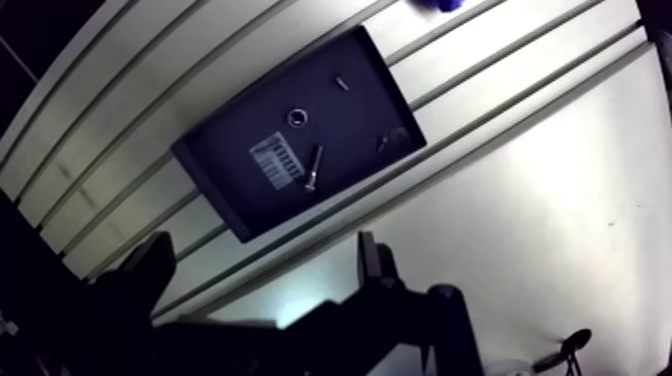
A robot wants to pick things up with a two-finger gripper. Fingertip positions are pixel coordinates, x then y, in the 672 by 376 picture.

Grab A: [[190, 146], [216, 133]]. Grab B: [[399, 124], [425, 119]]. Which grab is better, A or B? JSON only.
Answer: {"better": "B", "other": "too_narrow"}

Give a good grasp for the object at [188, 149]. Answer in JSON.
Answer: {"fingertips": [[254, 71], [269, 93]]}

